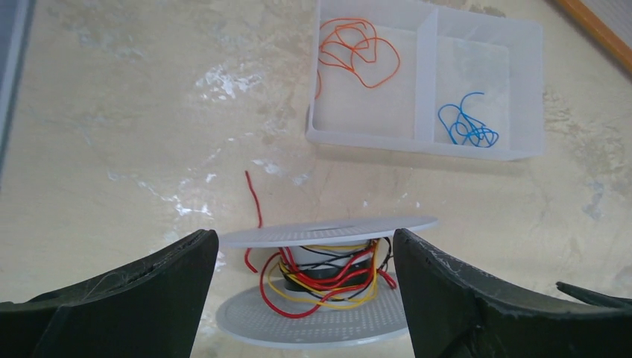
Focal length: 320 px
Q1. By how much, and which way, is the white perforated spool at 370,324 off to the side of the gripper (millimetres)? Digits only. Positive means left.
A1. -40

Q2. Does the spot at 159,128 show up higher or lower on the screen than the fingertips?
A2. higher

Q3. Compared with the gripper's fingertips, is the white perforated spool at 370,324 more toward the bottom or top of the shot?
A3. bottom

